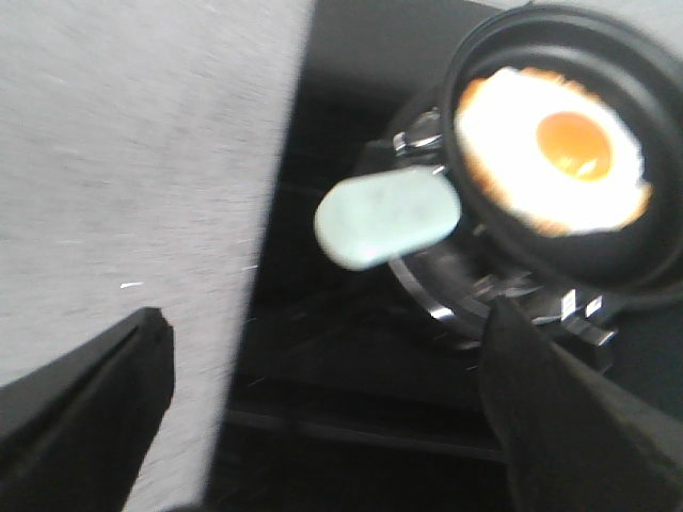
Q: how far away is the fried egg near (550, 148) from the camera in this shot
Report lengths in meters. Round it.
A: approximately 0.28 meters
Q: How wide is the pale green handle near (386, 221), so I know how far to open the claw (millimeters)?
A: approximately 35 millimeters
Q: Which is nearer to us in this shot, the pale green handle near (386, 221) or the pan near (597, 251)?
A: the pale green handle
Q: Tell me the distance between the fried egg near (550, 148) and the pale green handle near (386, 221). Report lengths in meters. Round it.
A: approximately 0.13 meters
